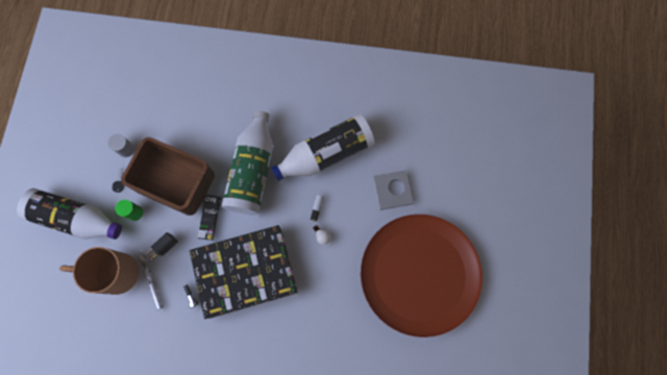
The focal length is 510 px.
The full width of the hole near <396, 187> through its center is 33 millimetres.
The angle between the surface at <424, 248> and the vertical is 90 deg.
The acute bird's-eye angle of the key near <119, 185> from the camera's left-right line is 85 deg.
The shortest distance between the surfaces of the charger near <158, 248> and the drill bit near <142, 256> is 10 millimetres.
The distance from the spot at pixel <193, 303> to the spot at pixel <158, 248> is 119 millimetres.
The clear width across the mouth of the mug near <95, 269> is 74 millimetres.
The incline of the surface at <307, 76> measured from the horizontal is 0 deg.
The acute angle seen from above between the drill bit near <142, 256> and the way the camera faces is 22 deg.
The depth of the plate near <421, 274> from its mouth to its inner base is 16 millimetres.
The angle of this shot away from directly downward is 14 deg.
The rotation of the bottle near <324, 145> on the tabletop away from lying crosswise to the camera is 27 deg.
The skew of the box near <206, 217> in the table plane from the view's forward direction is 9 deg.
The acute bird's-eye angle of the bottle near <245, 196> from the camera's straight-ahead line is 12 deg.
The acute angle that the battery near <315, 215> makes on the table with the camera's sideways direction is 75 deg.
